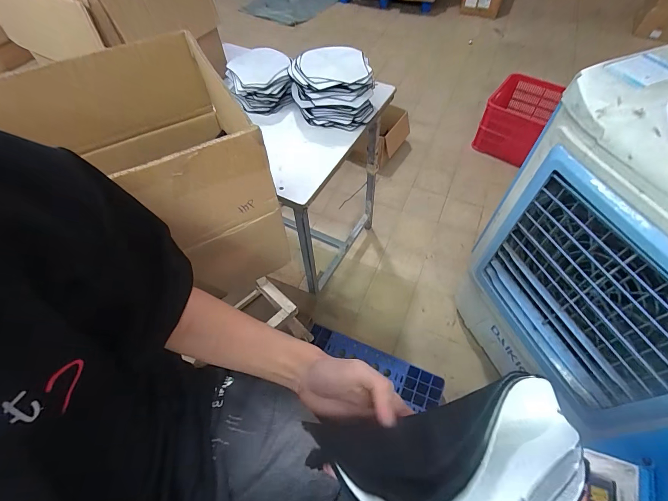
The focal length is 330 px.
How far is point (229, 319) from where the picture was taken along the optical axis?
1.157 feet

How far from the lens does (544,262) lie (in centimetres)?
85.1

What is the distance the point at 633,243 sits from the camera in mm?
619

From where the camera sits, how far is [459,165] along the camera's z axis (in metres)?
1.937

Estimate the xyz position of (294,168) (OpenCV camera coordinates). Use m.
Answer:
(-0.107, -0.223, 0.888)

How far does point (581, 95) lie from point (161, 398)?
0.854 meters

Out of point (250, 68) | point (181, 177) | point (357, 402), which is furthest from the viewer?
point (250, 68)

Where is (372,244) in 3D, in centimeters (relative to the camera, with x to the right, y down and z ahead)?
(19.2, -3.1, 162.7)

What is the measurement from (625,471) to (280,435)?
0.474m

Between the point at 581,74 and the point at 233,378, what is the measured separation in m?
0.832

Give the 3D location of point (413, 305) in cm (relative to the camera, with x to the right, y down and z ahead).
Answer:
(35.5, 24.4, 147.1)

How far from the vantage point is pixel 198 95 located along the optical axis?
2.009 feet

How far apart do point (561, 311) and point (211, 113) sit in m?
0.939

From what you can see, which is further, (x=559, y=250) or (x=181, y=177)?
(x=559, y=250)

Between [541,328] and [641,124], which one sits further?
[541,328]

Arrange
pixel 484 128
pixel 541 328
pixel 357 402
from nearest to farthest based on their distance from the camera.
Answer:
pixel 357 402, pixel 541 328, pixel 484 128

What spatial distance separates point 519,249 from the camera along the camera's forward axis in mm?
924

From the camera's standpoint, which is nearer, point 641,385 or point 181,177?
point 181,177

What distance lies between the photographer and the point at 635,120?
57.2cm

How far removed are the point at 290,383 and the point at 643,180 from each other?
2.202ft

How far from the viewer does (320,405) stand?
31.3 cm

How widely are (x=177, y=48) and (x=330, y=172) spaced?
1.412ft

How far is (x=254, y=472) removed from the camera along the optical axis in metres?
0.399
